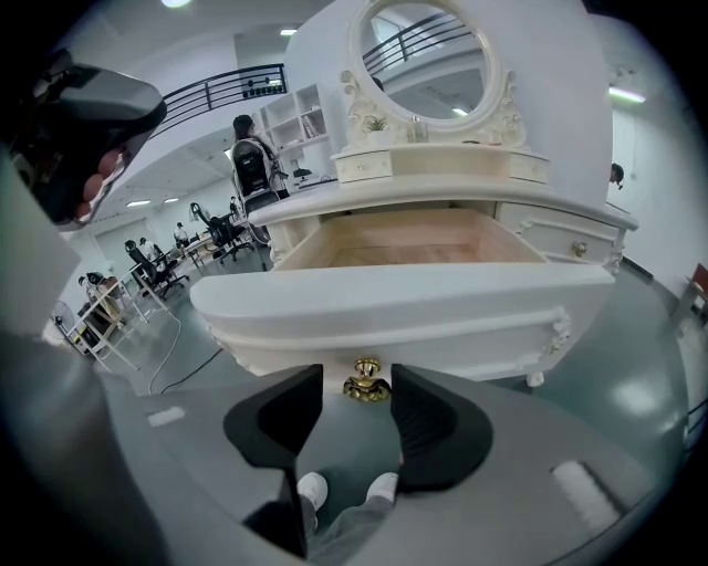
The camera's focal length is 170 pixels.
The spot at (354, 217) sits 0.341 m from the camera.
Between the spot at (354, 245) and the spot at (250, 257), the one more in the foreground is the spot at (354, 245).
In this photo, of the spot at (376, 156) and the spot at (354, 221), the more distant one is the spot at (376, 156).
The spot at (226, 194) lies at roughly 3.646 m from the camera.
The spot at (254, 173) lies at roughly 1.162 m from the camera.
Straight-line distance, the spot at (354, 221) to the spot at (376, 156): 0.267 m.
